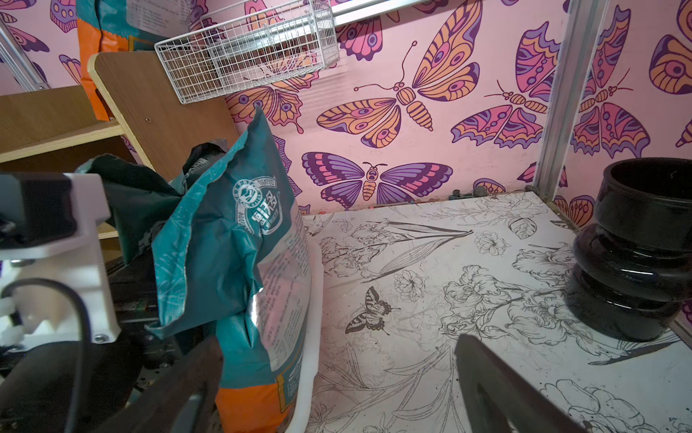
What's the camera's distance to point (391, 360)? [cm] Answer: 32.8 centimetres
Is point (502, 85) farther from the camera than point (257, 183)? Answer: yes
Which is closer: point (530, 277), point (404, 169)? Answer: point (530, 277)
Of point (466, 75) and point (345, 165), which sits deeper in the scene? Answer: point (345, 165)
how far between point (391, 360) and point (345, 165)
[cm] Answer: 43.4 centimetres
Quick check: how far is point (466, 75) from point (530, 277)? [cm] Answer: 38.2 centimetres
